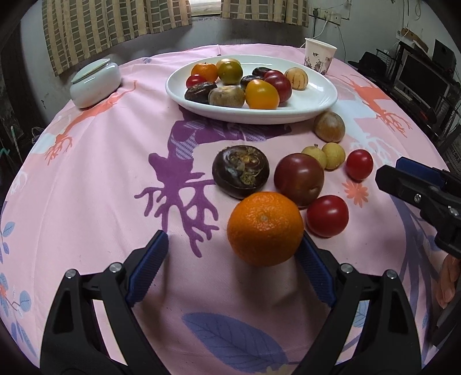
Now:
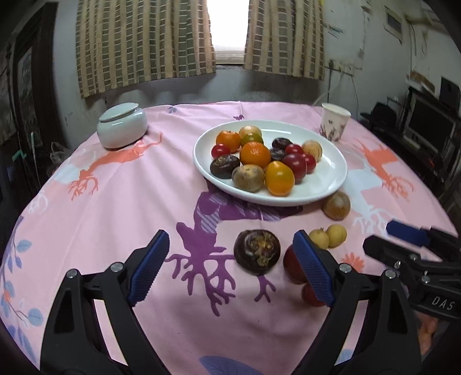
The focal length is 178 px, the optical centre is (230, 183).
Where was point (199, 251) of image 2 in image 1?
[173, 180]
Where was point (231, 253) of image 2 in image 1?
[210, 177]
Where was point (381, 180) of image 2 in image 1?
[374, 112]
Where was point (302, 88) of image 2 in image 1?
[285, 34]
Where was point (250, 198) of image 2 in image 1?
[229, 114]
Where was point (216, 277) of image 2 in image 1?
[194, 207]
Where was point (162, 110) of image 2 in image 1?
[137, 63]
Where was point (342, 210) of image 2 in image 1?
[337, 129]
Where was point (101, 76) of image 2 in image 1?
[73, 48]
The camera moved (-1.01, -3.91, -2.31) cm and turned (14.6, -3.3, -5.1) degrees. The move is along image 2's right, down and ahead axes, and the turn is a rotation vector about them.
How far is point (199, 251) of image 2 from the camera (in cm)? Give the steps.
Match in image 1: (173, 180)
Lens distortion: too large to triangulate
Depth by eye ≈ 17.3 cm
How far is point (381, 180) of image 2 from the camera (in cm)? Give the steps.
Match in image 1: (374, 112)
Lens distortion: too large to triangulate
Depth by eye ≈ 24.9 cm
